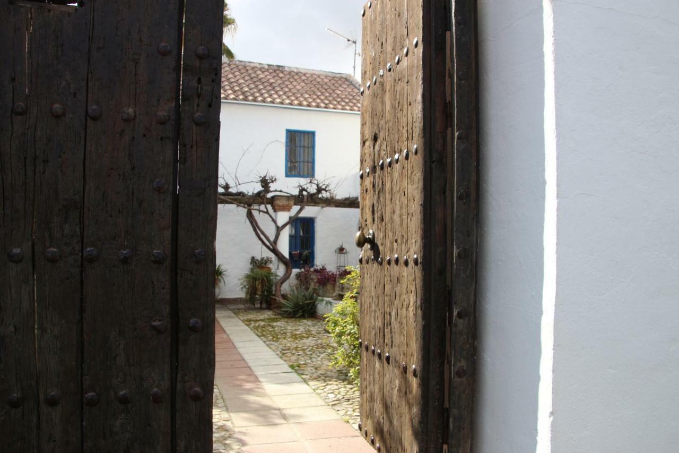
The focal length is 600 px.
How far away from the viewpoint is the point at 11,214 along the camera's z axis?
5.84 feet

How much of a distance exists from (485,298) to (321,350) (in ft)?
17.4

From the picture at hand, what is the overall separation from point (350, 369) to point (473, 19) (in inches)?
150

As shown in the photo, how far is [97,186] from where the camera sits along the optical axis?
185cm

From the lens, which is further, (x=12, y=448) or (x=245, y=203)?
(x=245, y=203)

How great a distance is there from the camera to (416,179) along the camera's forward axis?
2.59m

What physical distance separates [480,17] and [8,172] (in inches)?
74.1

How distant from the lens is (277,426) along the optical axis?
4.18 metres

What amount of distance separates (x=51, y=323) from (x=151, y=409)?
402mm

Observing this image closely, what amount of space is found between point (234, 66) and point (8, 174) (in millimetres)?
15189

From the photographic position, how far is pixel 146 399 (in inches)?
74.0

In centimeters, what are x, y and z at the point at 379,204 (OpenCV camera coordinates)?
(20, -11, 305)

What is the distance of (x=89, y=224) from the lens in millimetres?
1842

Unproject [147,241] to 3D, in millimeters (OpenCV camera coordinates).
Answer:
(-604, 48, 1887)

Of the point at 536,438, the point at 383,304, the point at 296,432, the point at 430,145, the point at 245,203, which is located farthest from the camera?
the point at 245,203

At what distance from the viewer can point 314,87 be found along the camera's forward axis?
16312 millimetres

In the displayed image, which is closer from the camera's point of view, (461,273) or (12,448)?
(12,448)

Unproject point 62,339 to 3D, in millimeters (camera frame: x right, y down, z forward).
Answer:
(-837, 340, 1815)

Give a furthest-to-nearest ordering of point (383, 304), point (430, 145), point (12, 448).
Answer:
point (383, 304) > point (430, 145) > point (12, 448)

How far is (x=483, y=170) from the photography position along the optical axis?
8.07 feet

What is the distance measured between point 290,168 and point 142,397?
530 inches

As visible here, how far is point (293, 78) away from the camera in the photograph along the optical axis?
1653 centimetres
